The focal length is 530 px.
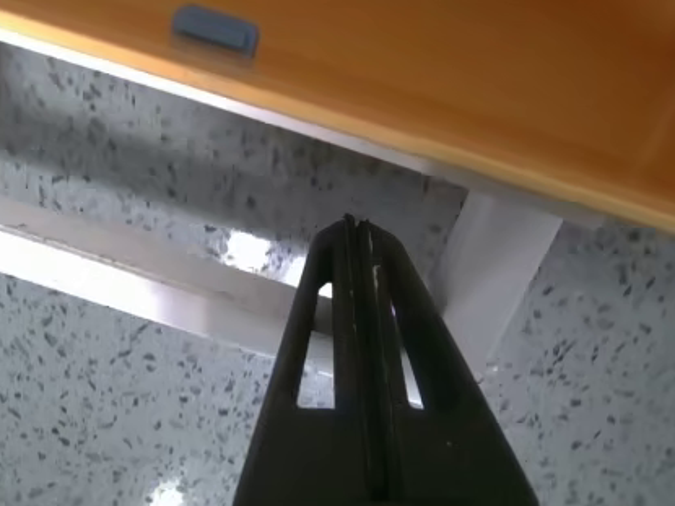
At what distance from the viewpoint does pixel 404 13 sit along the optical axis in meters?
0.113

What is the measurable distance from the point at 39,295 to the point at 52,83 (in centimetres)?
6.5

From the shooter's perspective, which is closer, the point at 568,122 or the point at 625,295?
the point at 568,122

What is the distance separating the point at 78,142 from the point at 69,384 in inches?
3.24

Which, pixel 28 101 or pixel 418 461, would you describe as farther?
pixel 28 101

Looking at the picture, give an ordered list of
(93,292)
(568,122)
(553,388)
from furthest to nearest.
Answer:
(553,388), (93,292), (568,122)

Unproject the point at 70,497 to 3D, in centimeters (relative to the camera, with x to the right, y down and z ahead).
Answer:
(-10.0, 9.2, 19.0)

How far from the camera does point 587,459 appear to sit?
166 mm

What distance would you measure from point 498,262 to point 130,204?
10.0 cm

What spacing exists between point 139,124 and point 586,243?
122mm

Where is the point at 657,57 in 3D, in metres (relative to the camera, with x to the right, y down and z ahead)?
(0.069, -0.042, 0.117)

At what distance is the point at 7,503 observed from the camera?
0.636 feet

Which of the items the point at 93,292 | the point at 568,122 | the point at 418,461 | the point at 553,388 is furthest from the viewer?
the point at 553,388

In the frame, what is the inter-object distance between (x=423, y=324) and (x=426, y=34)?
6.0 cm

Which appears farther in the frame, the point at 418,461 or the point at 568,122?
the point at 568,122

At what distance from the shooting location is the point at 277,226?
0.480 feet

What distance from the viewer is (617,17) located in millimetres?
119

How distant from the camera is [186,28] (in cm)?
8.7

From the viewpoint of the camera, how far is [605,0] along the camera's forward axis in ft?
0.390

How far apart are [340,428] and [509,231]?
0.227 feet

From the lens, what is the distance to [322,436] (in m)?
0.074

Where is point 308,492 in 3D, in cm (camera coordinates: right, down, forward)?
(-0.4, 3.1, 6.6)

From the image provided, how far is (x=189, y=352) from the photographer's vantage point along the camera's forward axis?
6.42 inches
